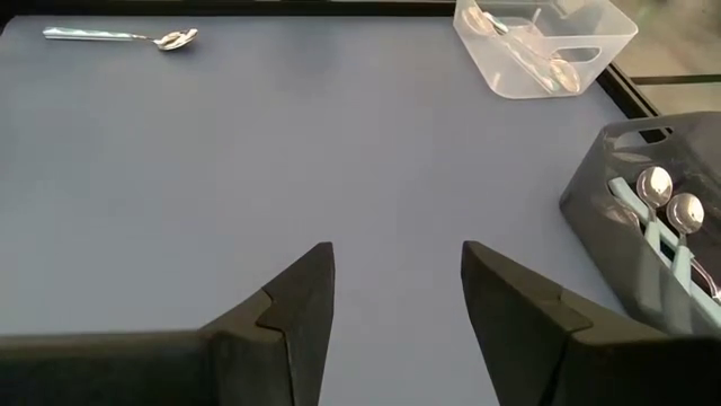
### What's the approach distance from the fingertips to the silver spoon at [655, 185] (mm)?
~223 mm

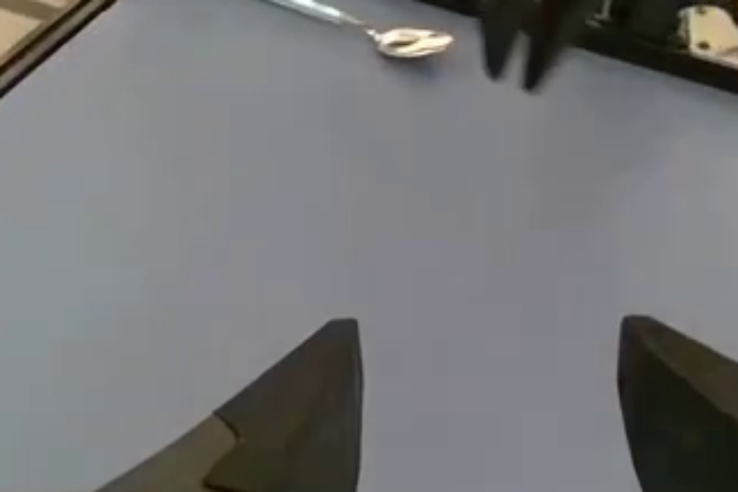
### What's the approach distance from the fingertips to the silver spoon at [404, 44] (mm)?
~433 mm

